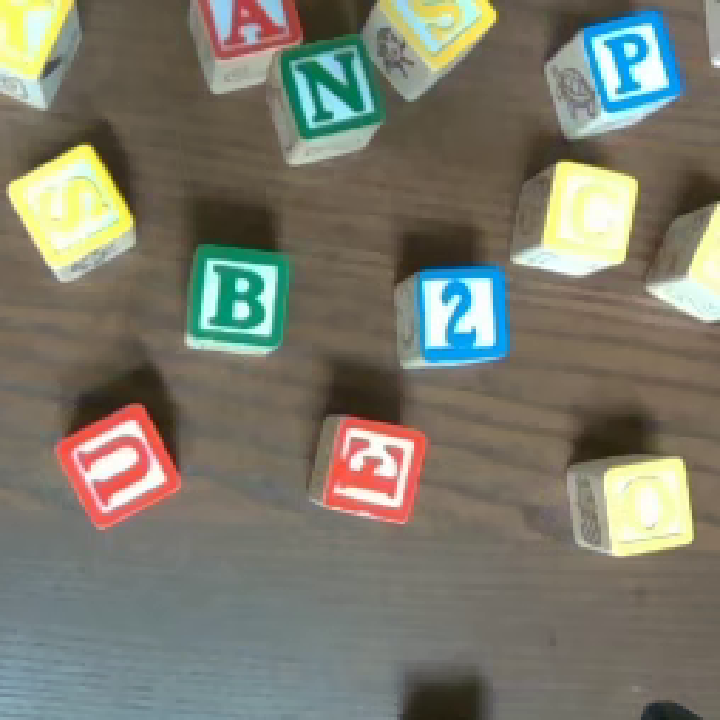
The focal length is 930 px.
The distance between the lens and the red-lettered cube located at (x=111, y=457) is 28.6 cm.
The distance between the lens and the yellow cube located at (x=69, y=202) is 28.4 cm.
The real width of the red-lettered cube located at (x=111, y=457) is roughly 3.1 cm.
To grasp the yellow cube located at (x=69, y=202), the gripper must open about 3.0 cm.
